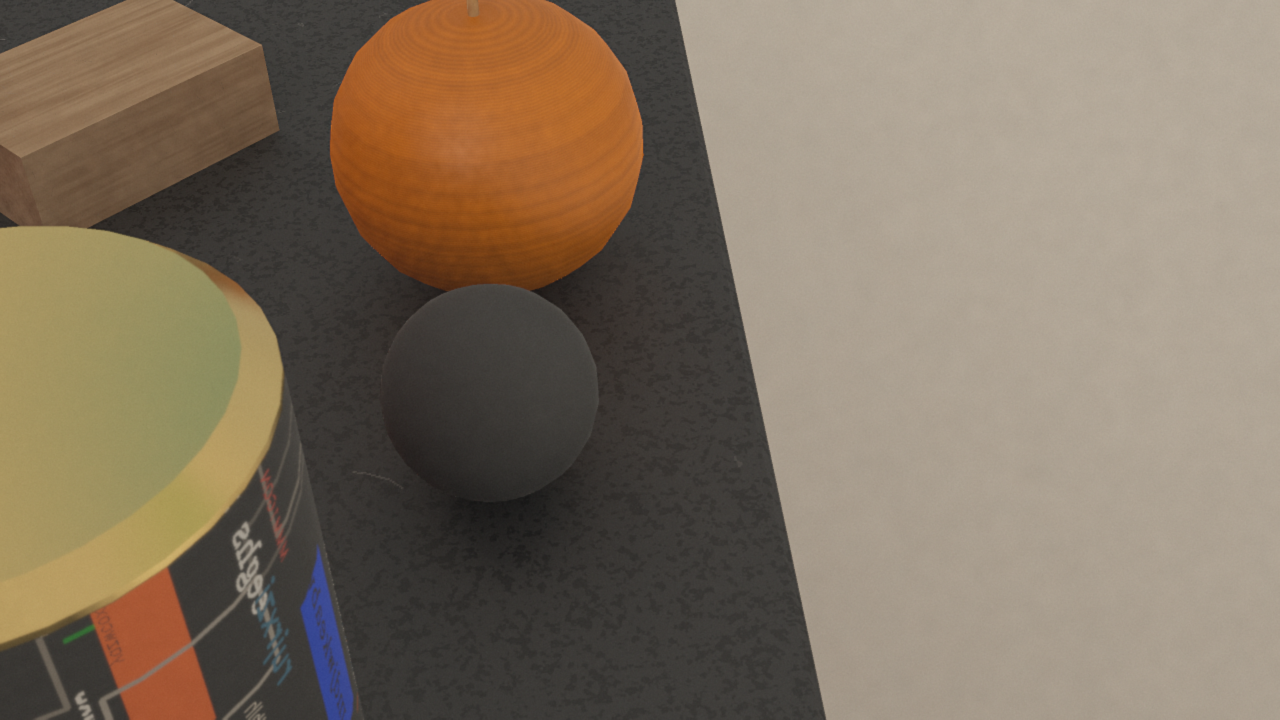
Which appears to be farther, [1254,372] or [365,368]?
[1254,372]

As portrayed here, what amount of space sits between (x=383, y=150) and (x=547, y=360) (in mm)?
68

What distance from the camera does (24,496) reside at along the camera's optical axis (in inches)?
6.54

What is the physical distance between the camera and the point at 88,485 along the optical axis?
0.167 meters

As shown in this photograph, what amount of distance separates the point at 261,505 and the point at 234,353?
0.061 ft

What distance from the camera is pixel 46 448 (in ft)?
0.563

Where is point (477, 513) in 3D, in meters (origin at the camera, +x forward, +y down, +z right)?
(0.317, 0.031, -0.032)

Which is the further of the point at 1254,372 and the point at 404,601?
the point at 1254,372

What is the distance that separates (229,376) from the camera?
0.180 meters

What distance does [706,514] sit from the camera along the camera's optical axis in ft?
1.033

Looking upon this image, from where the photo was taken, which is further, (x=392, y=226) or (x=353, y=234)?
(x=353, y=234)

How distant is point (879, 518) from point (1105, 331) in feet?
1.066

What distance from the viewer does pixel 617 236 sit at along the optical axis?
38.9cm

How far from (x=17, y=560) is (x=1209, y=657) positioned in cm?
111.3

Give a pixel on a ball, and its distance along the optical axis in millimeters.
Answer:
[489, 392], 291 millimeters

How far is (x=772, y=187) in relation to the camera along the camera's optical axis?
163.4 cm

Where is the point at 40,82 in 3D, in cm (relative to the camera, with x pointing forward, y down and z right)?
(40.5, -7.1, -15.3)

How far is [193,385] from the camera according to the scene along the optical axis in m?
0.179
